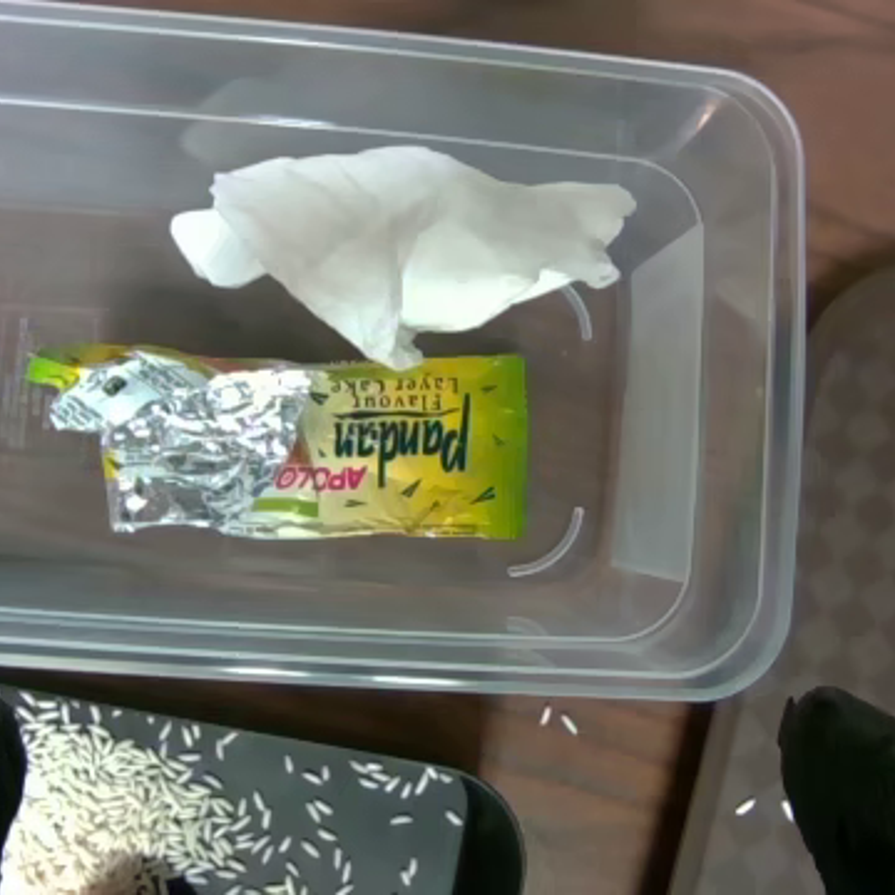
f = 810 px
(1) How far should the hand move laterally to line up with the white tissue in millimetres?
Solution: 2 right
(2) How much does the wrist need to advance for the fingertips to be even with the white tissue in millimetres? Leave out the unit.
Solution: 135
